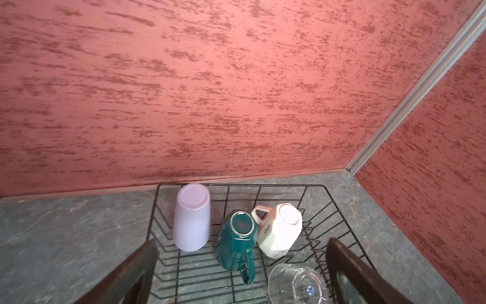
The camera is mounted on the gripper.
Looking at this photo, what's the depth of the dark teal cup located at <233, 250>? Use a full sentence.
The dark teal cup located at <233, 250> sits 0.323 m from the camera.
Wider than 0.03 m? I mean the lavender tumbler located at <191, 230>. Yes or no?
Yes.
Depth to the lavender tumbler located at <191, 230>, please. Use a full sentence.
In this image, the depth of the lavender tumbler located at <191, 230> is roughly 0.328 m.
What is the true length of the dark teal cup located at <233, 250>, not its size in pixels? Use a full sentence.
Tip to tip, the dark teal cup located at <233, 250> measures about 0.127 m.
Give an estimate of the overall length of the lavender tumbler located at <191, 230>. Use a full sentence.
In the real world, the longest dimension of the lavender tumbler located at <191, 230> is about 0.144 m.
